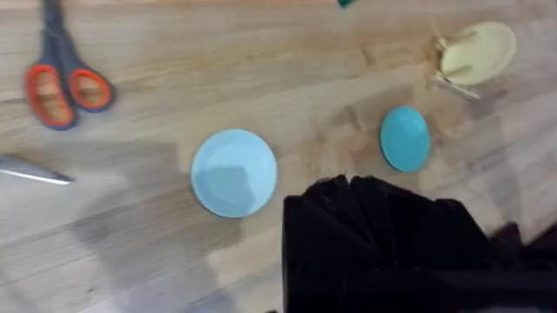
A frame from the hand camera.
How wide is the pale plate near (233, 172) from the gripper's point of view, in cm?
11.6

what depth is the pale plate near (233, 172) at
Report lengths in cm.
41.2

